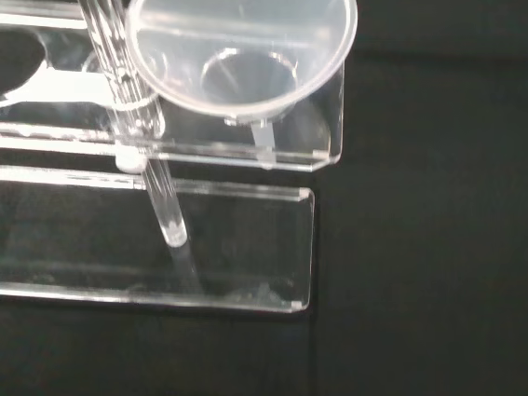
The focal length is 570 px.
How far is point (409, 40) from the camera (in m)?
0.533
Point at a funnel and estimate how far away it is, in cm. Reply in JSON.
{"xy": [235, 47], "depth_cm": 25.4}
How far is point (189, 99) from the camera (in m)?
0.208
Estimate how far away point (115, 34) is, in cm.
23.1
